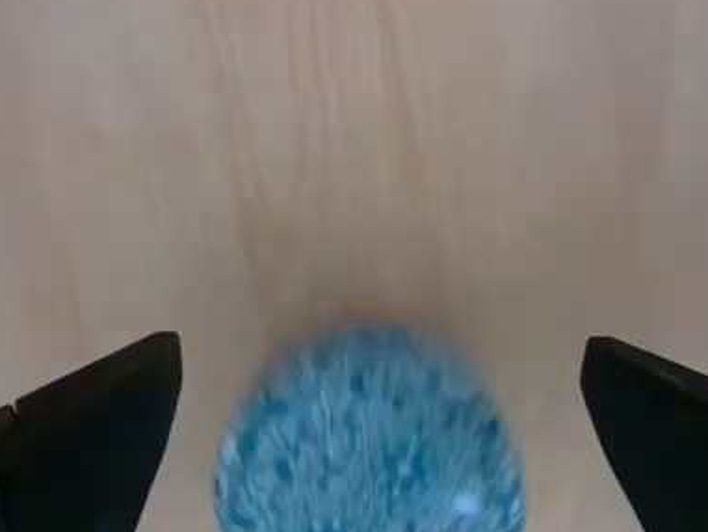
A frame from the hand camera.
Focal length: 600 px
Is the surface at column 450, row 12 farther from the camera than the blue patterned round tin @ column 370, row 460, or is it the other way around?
Probably the surface at column 450, row 12.
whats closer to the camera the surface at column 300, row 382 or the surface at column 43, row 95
That's the surface at column 300, row 382.
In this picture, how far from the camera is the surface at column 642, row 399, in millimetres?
About 92 mm from the camera.
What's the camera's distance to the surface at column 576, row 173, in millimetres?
Close to 147 mm.
